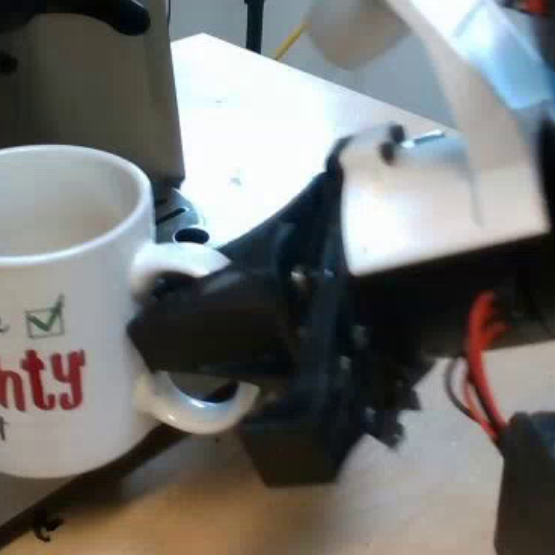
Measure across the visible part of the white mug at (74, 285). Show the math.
Real size ~ 11.7 cm
Edge pixels: (41, 147), (116, 458)
Apparent size = sqrt((116 - 41)**2 + (458 - 147)**2) = 320 px
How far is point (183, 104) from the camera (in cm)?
75.9
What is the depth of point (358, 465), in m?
0.429
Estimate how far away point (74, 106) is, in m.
0.457
